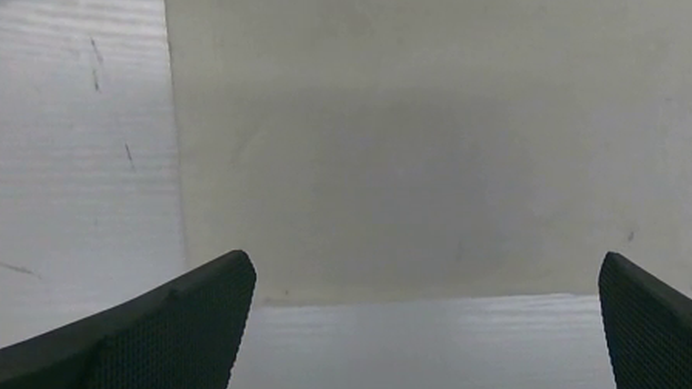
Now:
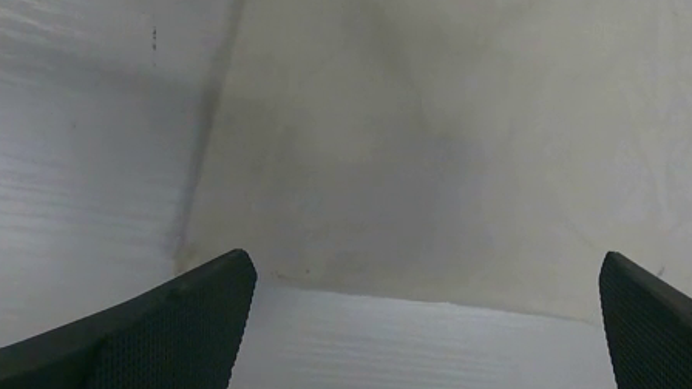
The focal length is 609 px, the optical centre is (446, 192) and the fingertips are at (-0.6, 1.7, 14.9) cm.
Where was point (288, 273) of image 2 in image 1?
[289, 295]
